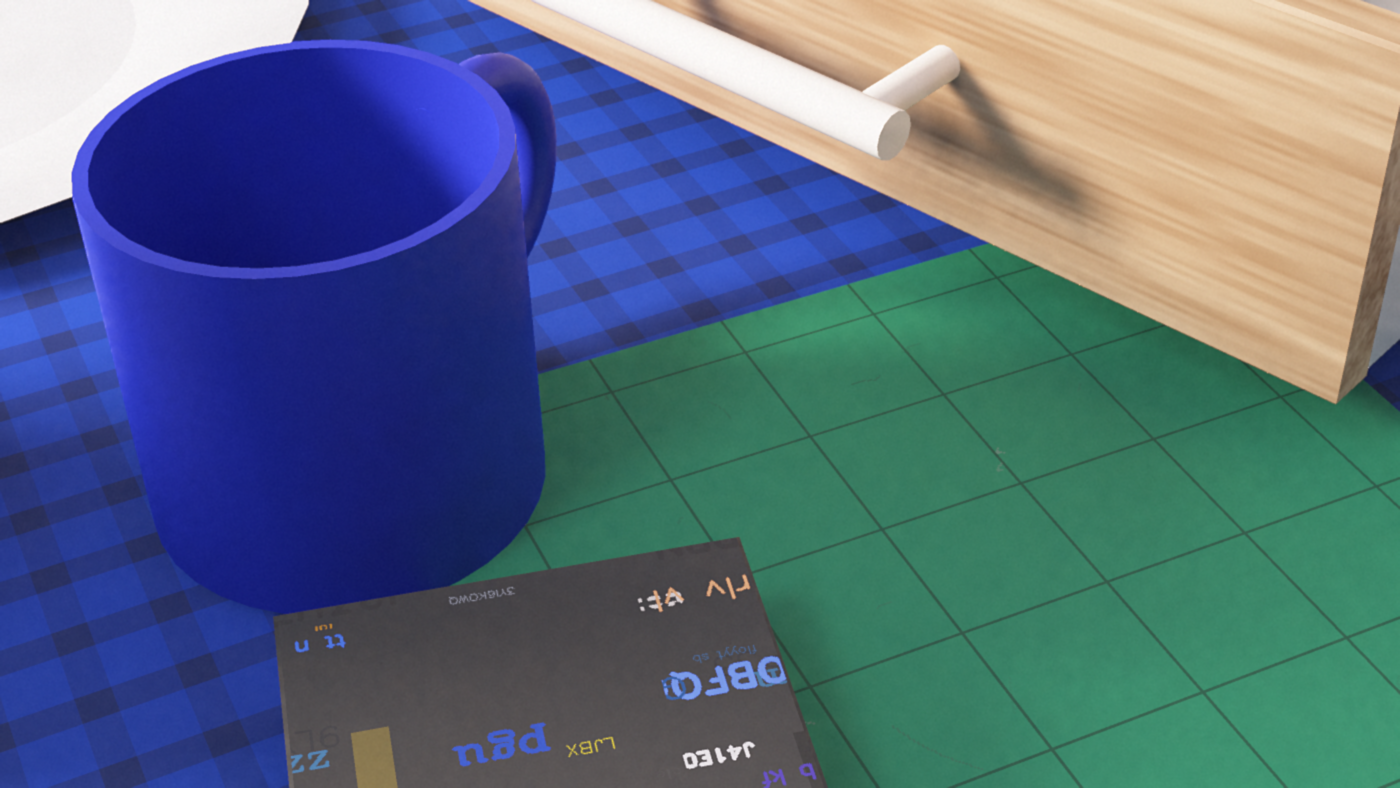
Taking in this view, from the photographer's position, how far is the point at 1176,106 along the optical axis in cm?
41.6

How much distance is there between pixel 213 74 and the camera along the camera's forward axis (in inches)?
16.48

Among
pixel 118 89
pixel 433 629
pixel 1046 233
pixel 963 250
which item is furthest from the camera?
pixel 118 89

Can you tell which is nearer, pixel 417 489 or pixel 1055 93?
pixel 417 489

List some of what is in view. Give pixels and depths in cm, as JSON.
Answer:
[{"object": "mug", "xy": [340, 363], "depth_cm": 37.5}]

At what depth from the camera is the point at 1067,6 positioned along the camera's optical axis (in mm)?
423

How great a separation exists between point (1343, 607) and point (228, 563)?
215 millimetres

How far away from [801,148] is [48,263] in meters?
0.182

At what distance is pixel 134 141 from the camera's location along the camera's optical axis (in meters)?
0.410

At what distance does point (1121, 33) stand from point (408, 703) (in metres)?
0.190

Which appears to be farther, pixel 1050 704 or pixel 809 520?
pixel 809 520

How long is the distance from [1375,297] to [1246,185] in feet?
0.110

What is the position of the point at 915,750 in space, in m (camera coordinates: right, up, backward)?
(0.039, -0.064, -0.382)

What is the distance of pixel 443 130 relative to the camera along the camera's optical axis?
16.73 inches

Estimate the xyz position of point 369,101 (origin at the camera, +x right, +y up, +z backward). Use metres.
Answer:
(-0.067, 0.059, -0.429)

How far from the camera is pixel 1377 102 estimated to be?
384 mm

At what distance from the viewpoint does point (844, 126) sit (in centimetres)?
43.2

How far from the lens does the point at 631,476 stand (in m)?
0.442
